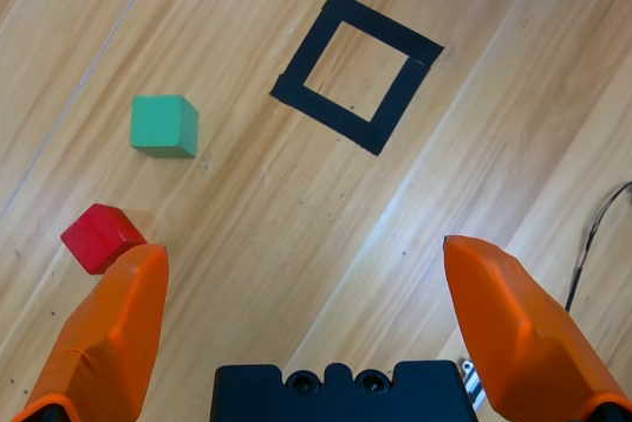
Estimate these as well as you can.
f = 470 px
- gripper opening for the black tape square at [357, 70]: 4.0 inches.
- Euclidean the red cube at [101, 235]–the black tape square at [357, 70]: 9.5 inches.
